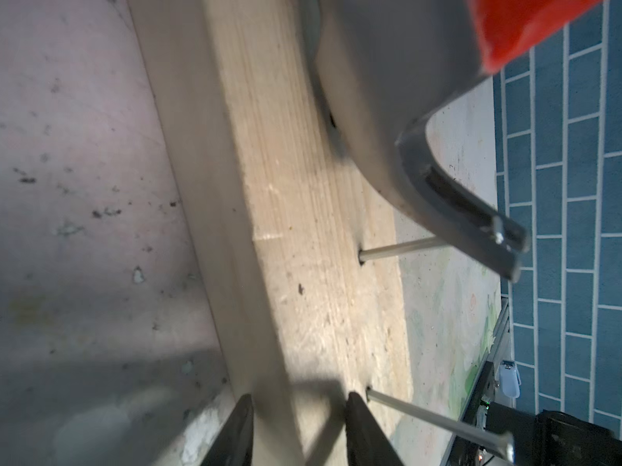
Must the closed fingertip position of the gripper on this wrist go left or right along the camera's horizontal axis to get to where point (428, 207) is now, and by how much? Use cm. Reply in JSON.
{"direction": "right", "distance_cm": 3.8}

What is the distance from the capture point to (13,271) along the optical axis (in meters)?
0.062

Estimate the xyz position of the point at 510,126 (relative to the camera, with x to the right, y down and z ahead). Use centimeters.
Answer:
(37.9, -18.9, 53.2)

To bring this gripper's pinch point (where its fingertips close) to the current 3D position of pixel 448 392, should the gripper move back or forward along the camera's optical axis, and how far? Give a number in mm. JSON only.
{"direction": "forward", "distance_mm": 214}

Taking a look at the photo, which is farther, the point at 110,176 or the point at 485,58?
the point at 110,176

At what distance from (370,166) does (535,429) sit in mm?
432

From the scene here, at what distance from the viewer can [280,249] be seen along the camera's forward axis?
2.97 inches

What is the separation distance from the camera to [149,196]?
8.5cm

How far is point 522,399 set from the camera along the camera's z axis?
0.628 m

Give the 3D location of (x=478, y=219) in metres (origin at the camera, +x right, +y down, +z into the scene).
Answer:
(0.050, -0.004, 0.081)

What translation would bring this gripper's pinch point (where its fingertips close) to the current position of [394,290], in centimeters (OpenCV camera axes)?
(4.4, -3.0, 3.3)

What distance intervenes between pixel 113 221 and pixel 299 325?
0.065 metres

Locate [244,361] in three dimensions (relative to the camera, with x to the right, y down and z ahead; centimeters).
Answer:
(-2.4, 4.2, 8.8)

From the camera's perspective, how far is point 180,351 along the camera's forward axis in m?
0.089

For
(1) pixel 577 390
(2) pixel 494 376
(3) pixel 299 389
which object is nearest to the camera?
(3) pixel 299 389

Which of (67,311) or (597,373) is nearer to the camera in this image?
(67,311)

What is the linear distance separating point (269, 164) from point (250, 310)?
0.041m

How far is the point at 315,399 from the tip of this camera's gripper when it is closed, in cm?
1.4

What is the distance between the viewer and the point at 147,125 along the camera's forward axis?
86mm

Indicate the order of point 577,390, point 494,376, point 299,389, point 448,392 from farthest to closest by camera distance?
point 577,390 → point 494,376 → point 448,392 → point 299,389

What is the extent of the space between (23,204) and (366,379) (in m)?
0.123

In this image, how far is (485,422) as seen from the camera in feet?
1.151

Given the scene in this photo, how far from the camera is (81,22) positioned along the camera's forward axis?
0.075 metres

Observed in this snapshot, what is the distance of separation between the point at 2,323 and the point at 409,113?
111 millimetres

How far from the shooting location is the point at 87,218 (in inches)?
2.89

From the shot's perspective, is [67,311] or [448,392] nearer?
[67,311]

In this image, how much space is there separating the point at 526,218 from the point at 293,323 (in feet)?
2.107
